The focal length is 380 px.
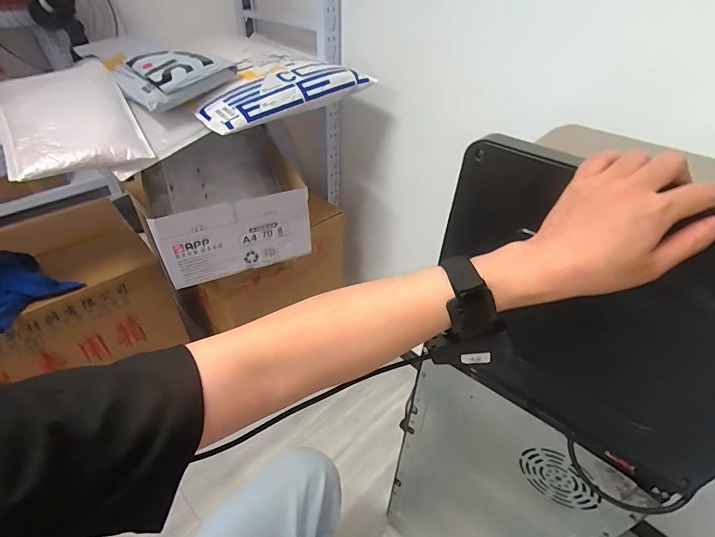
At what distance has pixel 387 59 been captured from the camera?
1.070m

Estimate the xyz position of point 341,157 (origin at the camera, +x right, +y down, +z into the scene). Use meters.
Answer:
(-0.047, -0.330, 1.146)

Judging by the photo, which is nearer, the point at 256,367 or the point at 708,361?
the point at 256,367

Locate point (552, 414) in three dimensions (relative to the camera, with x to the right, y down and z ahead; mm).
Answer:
(235, 175, 463)

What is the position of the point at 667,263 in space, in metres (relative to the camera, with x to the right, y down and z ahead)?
(0.220, -0.003, 0.273)

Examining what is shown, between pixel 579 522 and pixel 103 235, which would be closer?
pixel 579 522

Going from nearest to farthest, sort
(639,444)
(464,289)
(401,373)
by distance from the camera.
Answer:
1. (464,289)
2. (639,444)
3. (401,373)

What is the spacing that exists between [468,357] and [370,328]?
97mm

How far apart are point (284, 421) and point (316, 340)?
976 millimetres

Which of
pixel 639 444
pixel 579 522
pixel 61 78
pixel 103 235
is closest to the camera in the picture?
pixel 639 444

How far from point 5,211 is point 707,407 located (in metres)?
2.859

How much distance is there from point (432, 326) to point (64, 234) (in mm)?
1184

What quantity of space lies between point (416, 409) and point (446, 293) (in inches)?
17.32

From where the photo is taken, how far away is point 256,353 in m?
0.289

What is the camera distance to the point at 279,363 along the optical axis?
0.289 metres

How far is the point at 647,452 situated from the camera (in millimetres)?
403

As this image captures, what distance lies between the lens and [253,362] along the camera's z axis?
0.285 meters

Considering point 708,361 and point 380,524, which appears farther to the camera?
point 380,524

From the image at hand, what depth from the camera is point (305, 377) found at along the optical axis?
0.298 m

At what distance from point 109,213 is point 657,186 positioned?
4.168 ft

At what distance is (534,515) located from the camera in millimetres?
635

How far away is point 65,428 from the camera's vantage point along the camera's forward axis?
21.7 centimetres

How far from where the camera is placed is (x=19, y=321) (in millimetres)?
771
